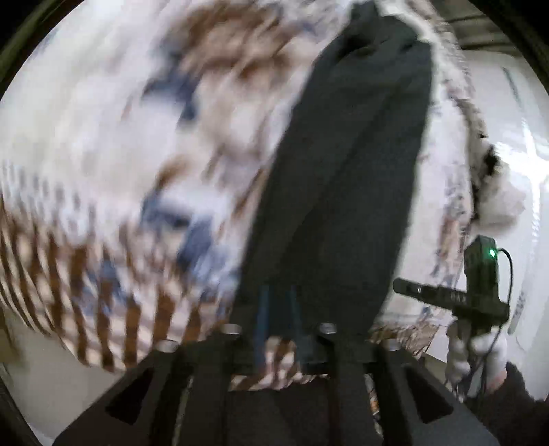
1. What's the depth to the spot at [317, 235] (millimeters)? A rough figure will do.
215 mm or so.
2. I'd like the distance from the camera to the spot at [249, 191]. I need it in millimeters. A rough figure will do.
177 mm from the camera.
3. Given the spot at [343, 302] and the spot at [146, 93], return the one closer to the camera.
Closer: the spot at [146, 93]
4. Depth to the spot at [205, 225], please. I need it in millimeters. A rough figure will do.
About 164 mm from the camera.
